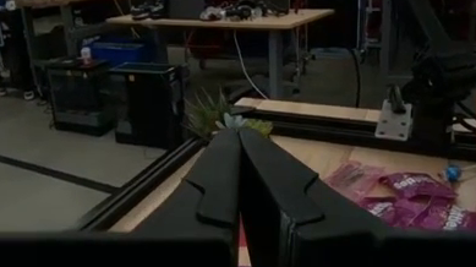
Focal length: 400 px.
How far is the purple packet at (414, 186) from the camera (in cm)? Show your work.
Actual size ≈ 7.8 cm
Opposite edges: (386, 186), (446, 186)
Size in pixels = 446 - 386 = 60 px
Distance = focal length × actual size / size in pixels = 400 × 7.8 / 60 = 52.0 cm
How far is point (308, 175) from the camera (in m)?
0.076
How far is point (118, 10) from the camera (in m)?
3.850
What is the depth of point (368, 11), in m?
3.422
